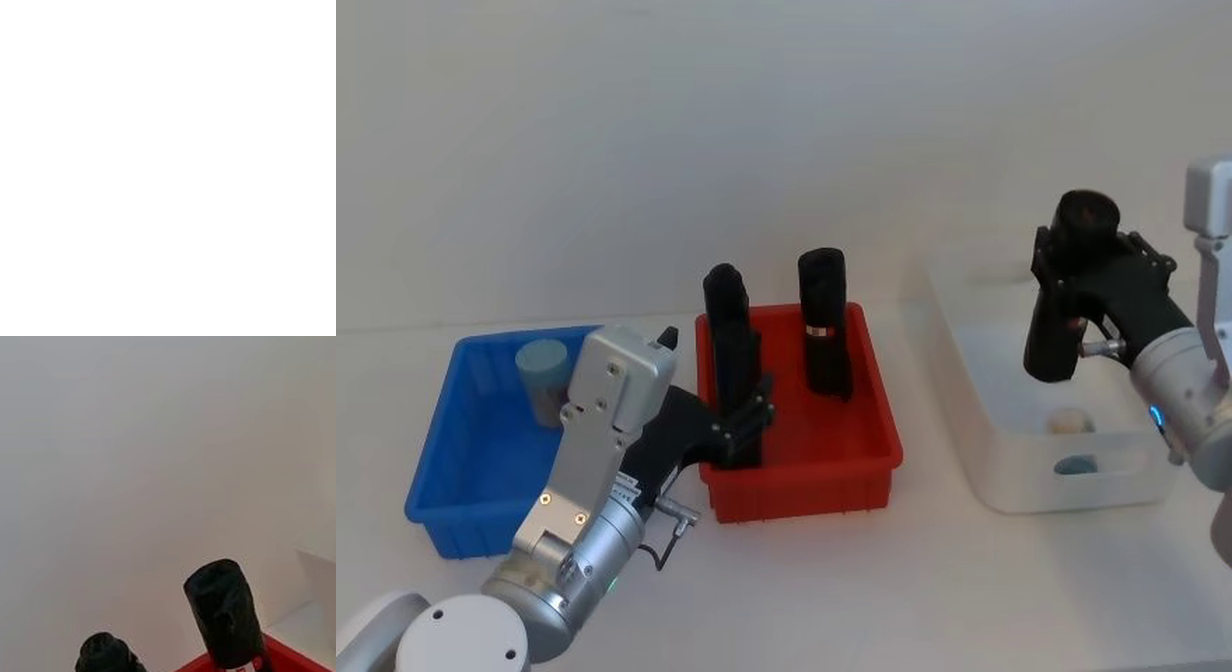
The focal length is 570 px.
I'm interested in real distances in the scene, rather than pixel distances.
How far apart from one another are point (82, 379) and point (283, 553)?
0.28m

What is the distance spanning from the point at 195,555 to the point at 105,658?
225mm

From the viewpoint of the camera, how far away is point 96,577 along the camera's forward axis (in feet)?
1.70

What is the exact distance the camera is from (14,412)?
46.9 centimetres

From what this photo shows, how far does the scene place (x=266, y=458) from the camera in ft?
1.90

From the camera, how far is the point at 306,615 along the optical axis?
1.999 feet

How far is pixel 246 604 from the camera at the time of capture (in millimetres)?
393

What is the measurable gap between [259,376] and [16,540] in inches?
11.07

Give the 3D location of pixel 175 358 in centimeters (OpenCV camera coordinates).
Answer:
(0.7, -13.3, 52.2)

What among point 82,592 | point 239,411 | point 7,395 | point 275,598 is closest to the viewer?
point 7,395

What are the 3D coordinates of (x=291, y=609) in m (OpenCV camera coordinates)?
(0.138, 0.119, 0.622)

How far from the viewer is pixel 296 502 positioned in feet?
1.98

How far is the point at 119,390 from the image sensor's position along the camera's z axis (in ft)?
1.65

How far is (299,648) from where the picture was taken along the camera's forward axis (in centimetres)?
56.0

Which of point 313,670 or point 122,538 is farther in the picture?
point 122,538

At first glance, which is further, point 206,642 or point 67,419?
point 67,419

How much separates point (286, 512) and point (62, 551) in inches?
9.58

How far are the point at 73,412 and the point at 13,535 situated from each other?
0.379 feet

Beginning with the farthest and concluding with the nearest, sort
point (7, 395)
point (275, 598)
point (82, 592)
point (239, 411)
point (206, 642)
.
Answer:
point (275, 598)
point (239, 411)
point (82, 592)
point (7, 395)
point (206, 642)

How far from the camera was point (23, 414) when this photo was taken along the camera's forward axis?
47.3 cm

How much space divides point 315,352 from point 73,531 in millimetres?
311

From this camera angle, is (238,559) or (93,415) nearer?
(93,415)

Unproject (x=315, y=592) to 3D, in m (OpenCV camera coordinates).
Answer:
(0.138, 0.083, 0.516)
